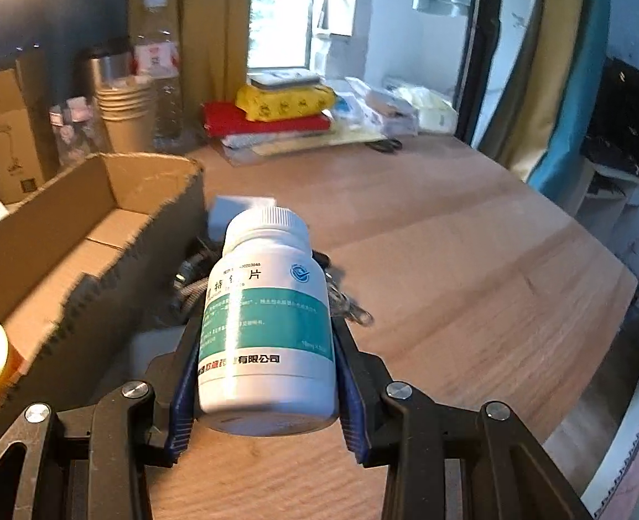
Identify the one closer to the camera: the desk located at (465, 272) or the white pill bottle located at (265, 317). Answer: the white pill bottle
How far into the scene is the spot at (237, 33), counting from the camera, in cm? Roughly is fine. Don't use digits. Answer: forty-two centimetres
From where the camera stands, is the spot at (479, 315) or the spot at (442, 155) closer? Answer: the spot at (479, 315)
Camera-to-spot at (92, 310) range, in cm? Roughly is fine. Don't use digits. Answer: sixteen centimetres
